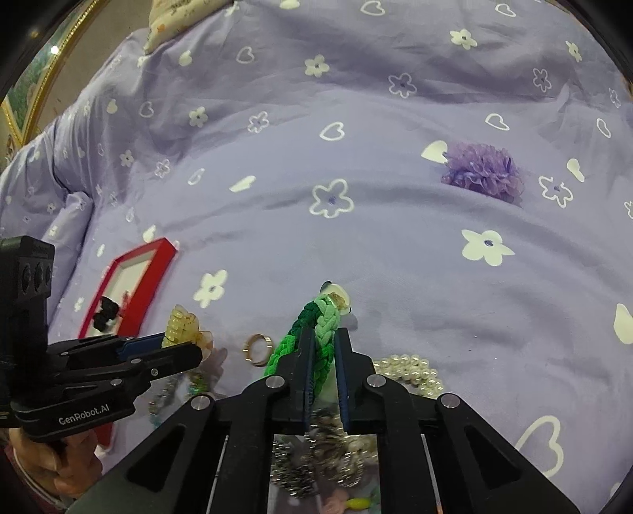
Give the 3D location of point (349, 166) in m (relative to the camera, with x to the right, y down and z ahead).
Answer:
(0.030, -0.115, 0.249)

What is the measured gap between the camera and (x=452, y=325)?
12.9 cm

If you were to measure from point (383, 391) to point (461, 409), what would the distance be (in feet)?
0.09

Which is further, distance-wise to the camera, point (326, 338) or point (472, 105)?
point (472, 105)

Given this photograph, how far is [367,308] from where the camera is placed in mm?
156

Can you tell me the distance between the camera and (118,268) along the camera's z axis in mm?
351

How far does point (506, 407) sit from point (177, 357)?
0.20 meters

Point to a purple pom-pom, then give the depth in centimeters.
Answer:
(482, 172), 16.1 centimeters

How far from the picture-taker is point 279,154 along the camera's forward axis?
1.000ft

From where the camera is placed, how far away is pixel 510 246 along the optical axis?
0.14 metres

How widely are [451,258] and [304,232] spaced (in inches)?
4.94

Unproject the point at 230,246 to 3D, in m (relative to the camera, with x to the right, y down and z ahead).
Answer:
(-0.096, -0.025, 0.241)

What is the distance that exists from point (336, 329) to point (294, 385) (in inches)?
2.10

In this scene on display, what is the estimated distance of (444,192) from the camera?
17.9 cm

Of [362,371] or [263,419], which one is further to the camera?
[362,371]

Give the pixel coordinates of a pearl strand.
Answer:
[411, 369]

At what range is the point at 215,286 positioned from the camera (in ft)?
0.72

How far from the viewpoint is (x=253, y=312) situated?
0.19 metres

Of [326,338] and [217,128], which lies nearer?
[326,338]

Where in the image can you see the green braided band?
(319, 332)
